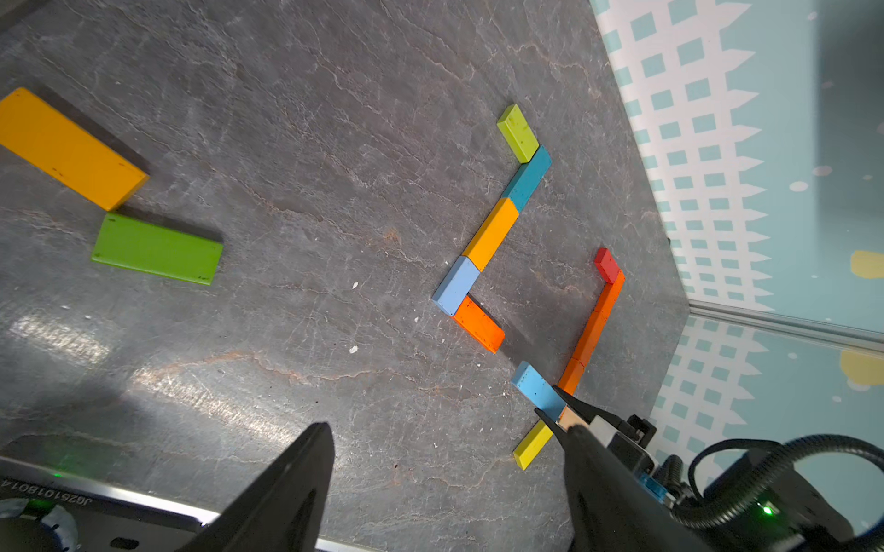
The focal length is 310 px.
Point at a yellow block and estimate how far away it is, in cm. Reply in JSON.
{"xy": [498, 223], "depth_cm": 37.3}
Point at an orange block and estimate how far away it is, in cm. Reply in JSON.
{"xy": [471, 317], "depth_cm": 36.6}
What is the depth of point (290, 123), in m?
0.25
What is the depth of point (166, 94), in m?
0.21
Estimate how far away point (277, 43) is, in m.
0.24
